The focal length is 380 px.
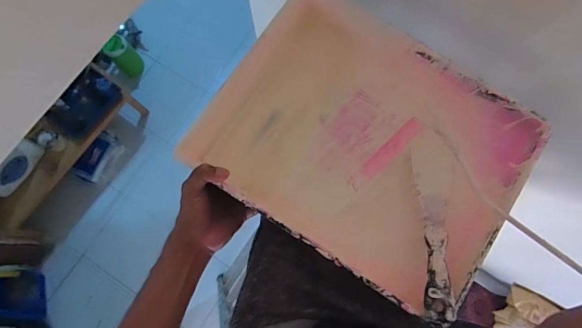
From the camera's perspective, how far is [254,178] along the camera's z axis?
489 millimetres

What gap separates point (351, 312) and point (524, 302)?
129.4 centimetres

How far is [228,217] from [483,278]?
4.699 feet

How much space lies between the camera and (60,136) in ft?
7.183

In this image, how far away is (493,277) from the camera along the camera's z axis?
1.497m

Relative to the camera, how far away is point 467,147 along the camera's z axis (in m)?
0.450

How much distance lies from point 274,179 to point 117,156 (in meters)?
2.372

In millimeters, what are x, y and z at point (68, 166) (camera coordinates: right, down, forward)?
(-1310, 16, 2278)

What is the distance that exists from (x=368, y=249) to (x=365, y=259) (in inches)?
0.47

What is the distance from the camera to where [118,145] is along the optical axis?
2561mm

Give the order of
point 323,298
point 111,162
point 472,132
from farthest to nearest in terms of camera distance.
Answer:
point 111,162 > point 472,132 > point 323,298

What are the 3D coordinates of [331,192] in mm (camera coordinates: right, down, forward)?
(51, 36, 465)

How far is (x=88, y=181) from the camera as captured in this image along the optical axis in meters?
2.472

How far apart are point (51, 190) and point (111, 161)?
0.383 m

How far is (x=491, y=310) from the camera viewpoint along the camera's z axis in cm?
147.6

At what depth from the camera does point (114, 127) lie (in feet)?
8.236

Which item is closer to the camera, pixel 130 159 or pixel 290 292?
pixel 290 292

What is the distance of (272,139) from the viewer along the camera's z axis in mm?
513

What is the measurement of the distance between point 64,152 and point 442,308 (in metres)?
2.378

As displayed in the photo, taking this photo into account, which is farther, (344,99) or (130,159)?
(130,159)

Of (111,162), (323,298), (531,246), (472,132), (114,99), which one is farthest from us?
(111,162)

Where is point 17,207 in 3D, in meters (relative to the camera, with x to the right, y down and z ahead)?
(-1.502, 0.239, 2.145)
